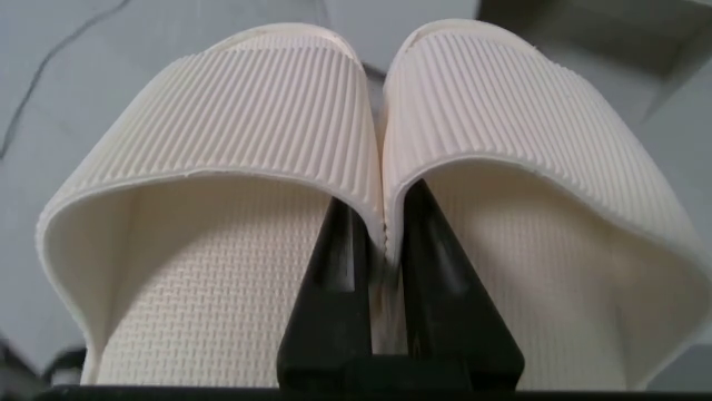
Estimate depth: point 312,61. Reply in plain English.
From the viewpoint of this photo, point 312,61 is 13.5 centimeters away.
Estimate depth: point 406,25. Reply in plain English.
From the viewpoint of this photo, point 406,25 is 50.4 centimeters away.
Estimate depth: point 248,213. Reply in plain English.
From the viewpoint of this photo, point 248,213 is 12.5 centimeters away.
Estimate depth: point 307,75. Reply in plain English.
From the viewpoint of this photo, point 307,75 is 12.7 centimeters away.
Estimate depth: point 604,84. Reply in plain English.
From the viewpoint of this photo, point 604,84 is 58.3 centimeters away.
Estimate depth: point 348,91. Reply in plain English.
From the viewpoint of this photo, point 348,91 is 12.5 centimeters away.
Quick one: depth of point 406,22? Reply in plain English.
Along the camera's viewing axis, point 406,22 is 49.6 centimeters out.
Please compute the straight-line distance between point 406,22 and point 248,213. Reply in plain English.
The segment joining point 406,22 and point 248,213 has a length of 46.0 centimeters.
